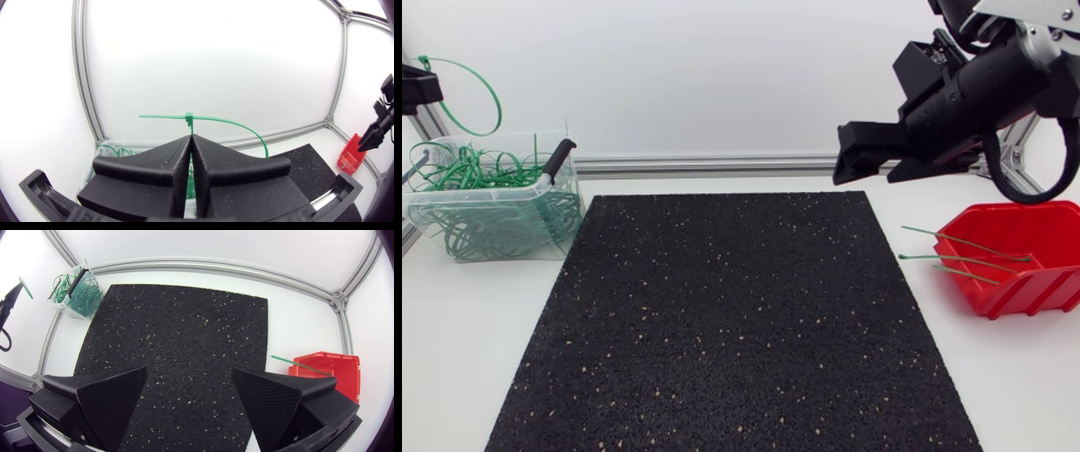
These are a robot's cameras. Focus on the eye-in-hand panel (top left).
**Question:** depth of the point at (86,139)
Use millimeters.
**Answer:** 403 mm

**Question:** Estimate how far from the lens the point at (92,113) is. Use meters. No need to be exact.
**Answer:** 0.42 m

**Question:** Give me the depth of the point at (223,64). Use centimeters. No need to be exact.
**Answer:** 44 cm

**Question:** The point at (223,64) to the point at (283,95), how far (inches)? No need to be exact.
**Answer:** 13 in

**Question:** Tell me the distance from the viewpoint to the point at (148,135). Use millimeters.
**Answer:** 528 mm

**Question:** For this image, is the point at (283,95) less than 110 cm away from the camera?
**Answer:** Yes

